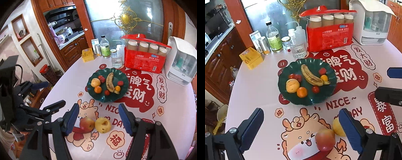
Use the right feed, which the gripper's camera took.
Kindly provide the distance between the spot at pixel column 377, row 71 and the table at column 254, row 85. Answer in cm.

Around 62 centimetres, point to point.

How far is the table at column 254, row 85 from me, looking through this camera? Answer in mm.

That's 462 millimetres.

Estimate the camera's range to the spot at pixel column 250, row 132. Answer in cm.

It's about 7 centimetres away.

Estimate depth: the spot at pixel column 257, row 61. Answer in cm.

It's roughly 54 centimetres from the lens.

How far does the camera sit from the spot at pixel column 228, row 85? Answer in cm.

About 120 centimetres.

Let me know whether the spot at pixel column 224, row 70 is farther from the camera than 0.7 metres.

Yes

